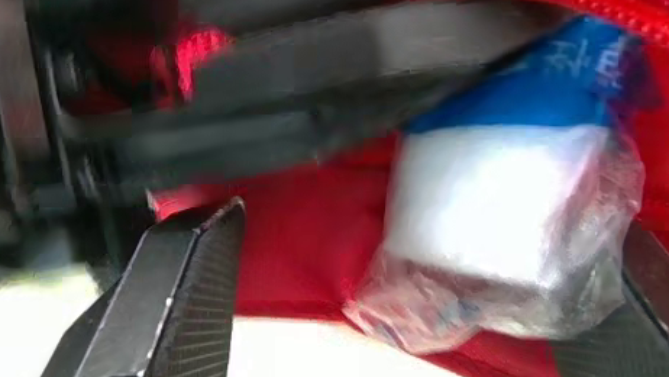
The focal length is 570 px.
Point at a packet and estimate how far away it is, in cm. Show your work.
Pixel: (506, 199)
Endpoints: (400, 150), (628, 228)
Size in the image = sqrt((628 - 400)^2 + (228 - 150)^2) = 241 px
Physical size ≈ 3.1 cm
Distance from the camera = focal length * physical size / size in the image = 570 * 3.1 / 241 = 7.3 cm
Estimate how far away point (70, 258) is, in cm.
8.0
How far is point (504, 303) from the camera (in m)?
0.069
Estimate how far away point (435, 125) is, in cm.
7.6
